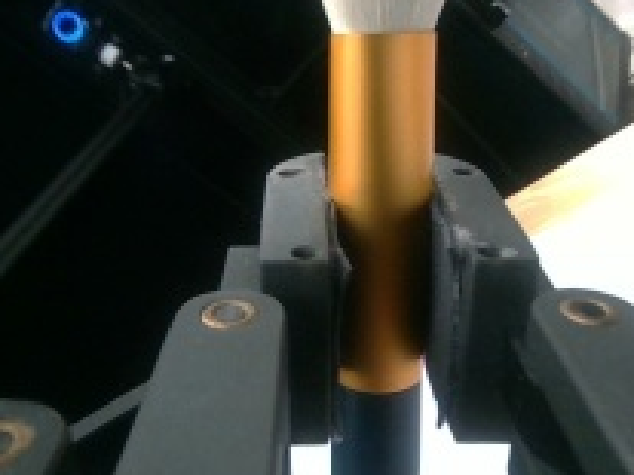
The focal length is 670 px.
Operator: Can the camera see the brush right now? Return JSON.
Robot: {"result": true}
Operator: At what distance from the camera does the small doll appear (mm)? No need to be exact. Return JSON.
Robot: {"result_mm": null}
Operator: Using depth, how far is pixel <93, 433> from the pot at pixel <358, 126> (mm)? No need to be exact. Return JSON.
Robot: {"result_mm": null}
